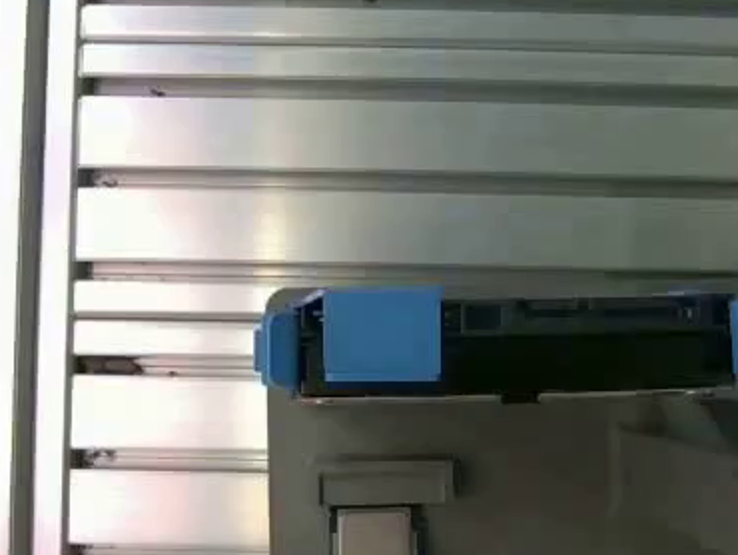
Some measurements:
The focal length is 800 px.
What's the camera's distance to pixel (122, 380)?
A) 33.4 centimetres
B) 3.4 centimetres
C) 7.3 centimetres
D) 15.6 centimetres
A) 33.4 centimetres
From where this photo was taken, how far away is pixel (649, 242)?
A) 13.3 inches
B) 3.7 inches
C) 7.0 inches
A) 13.3 inches
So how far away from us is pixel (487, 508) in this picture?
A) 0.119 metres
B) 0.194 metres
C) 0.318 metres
C) 0.318 metres
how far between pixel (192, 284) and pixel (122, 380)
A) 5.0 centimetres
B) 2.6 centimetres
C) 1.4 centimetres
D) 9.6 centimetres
A) 5.0 centimetres
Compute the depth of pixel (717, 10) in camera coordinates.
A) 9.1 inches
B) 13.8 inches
B) 13.8 inches
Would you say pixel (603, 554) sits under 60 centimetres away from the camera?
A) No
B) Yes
B) Yes
